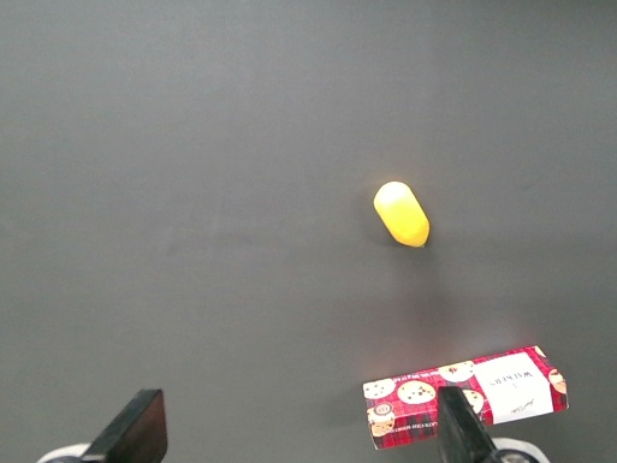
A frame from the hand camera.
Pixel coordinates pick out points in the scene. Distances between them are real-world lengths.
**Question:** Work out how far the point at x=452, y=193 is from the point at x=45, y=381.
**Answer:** around 60.1 centimetres

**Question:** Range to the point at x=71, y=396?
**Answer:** around 65.3 centimetres

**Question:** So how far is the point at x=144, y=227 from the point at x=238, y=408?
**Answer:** around 27.7 centimetres

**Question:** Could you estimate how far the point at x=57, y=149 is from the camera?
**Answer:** around 58.8 centimetres

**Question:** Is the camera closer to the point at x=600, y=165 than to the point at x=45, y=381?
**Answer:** yes

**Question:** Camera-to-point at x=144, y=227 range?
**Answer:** around 60.2 centimetres

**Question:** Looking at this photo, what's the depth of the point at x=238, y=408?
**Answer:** around 64.7 centimetres

